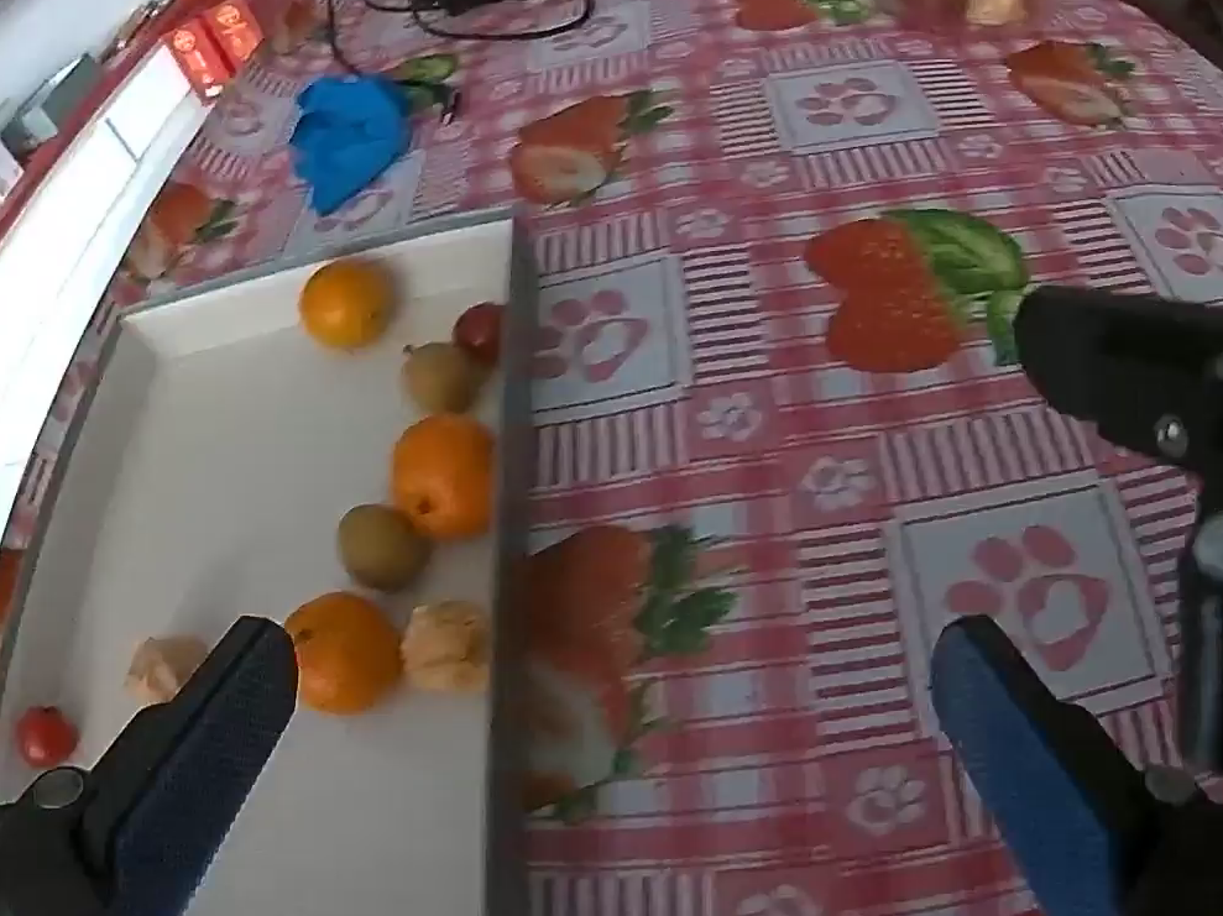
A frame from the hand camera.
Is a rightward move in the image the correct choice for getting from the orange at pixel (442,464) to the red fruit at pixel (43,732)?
no
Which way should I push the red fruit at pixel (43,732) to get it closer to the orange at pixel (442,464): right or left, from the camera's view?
right
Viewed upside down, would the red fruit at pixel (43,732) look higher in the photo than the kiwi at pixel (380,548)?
yes
